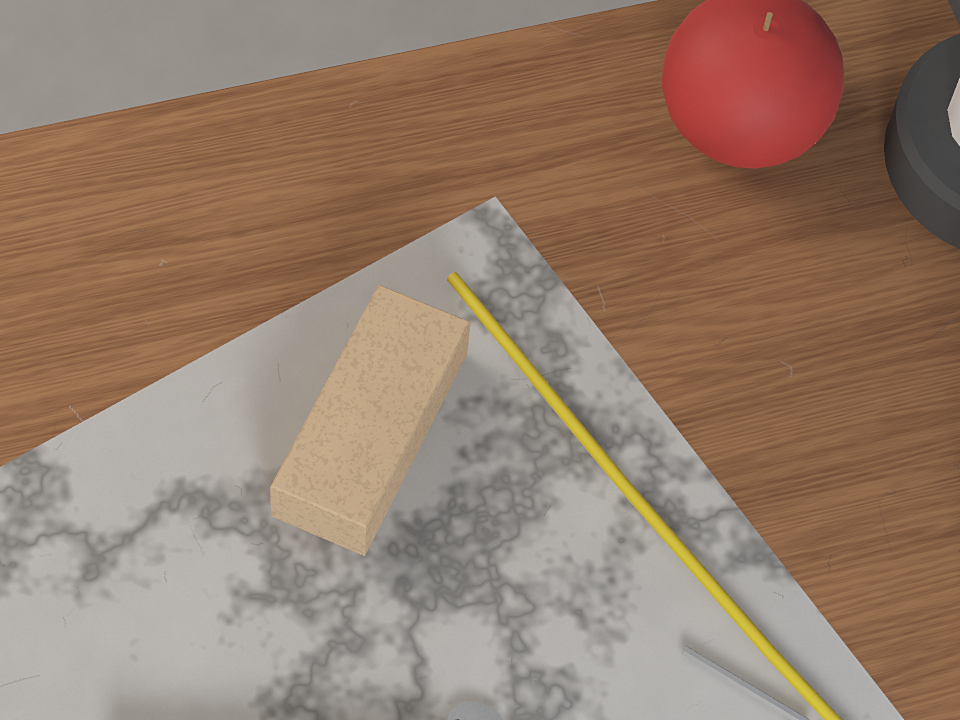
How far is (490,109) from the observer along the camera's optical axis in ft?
3.797

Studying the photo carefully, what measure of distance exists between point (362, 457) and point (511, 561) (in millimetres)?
77

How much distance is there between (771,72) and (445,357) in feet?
0.620

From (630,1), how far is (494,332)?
3.437ft

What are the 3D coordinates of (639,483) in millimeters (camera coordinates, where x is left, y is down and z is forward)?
(-68, 52, 1071)

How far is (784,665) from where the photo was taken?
1.029 meters

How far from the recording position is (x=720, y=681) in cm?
103.0

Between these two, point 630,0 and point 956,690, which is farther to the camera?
point 630,0

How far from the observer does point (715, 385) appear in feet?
3.594

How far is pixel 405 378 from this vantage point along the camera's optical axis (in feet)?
3.459

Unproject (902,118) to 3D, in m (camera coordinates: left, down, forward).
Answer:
(-0.189, -0.108, 1.128)

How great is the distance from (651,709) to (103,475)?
248mm

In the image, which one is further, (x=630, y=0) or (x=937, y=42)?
(x=630, y=0)

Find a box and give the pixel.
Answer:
(370,420)

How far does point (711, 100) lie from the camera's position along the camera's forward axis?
109.7 cm

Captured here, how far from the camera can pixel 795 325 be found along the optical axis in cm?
111.2

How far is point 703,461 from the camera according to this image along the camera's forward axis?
1078mm

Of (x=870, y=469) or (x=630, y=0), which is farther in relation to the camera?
(x=630, y=0)
